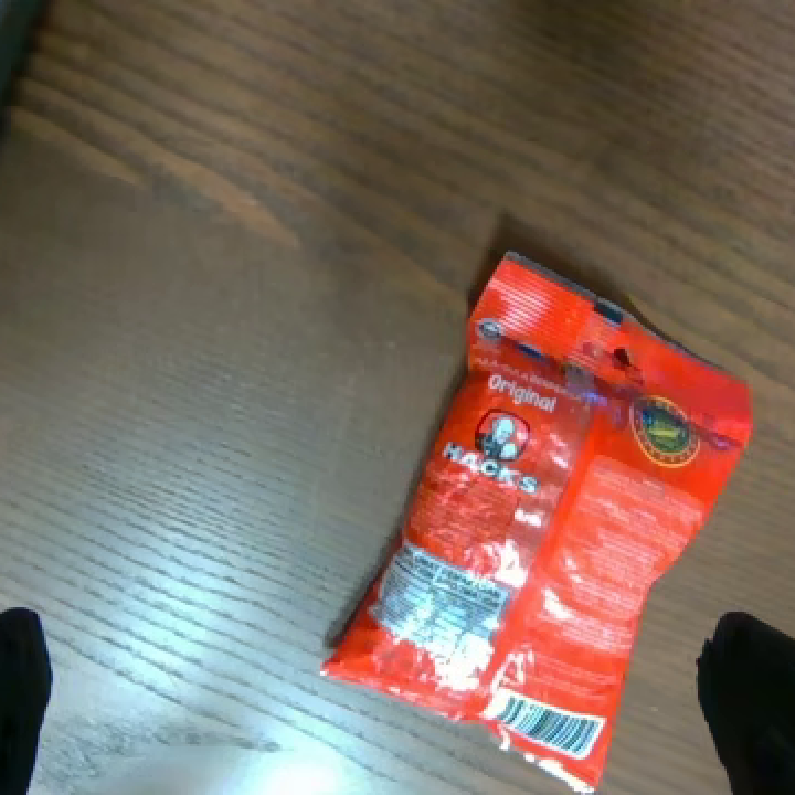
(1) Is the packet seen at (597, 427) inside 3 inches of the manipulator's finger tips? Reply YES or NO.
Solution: NO
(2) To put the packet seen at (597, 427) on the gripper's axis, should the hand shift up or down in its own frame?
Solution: down
